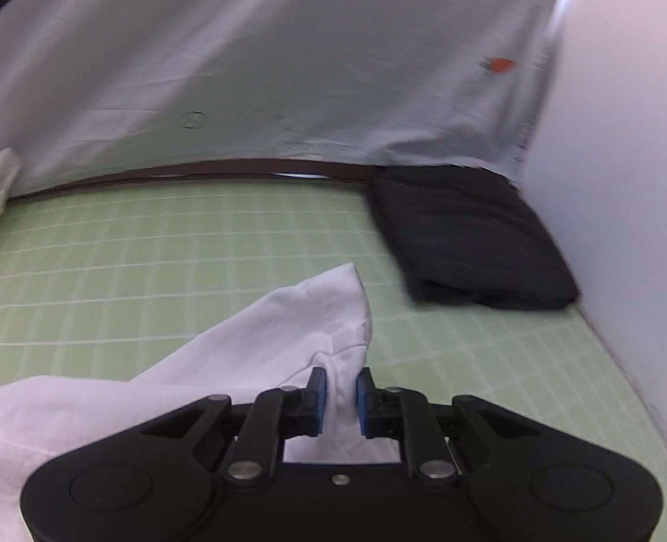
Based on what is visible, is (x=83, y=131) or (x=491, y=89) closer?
(x=83, y=131)

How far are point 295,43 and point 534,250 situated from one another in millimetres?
404

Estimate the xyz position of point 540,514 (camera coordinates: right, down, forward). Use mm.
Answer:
(34, 39, 35)

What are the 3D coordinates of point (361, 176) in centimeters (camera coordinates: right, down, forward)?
(4.1, -14.0, 47.7)

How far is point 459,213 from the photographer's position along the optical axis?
41.6 centimetres

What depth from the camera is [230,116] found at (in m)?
0.379

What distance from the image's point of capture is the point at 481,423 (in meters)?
0.068

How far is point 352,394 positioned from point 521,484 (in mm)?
88

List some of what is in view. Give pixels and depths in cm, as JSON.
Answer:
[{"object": "white cloth", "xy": [319, 314], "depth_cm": 16.1}]

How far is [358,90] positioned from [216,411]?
1.360 ft

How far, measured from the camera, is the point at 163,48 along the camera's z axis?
29.6 cm

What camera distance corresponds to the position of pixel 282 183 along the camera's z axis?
44.2cm

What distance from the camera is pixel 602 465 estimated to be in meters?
0.041

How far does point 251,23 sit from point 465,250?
371mm

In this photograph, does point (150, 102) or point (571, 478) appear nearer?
point (571, 478)

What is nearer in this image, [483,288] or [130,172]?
[483,288]

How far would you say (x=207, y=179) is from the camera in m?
0.422

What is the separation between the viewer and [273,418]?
0.244ft
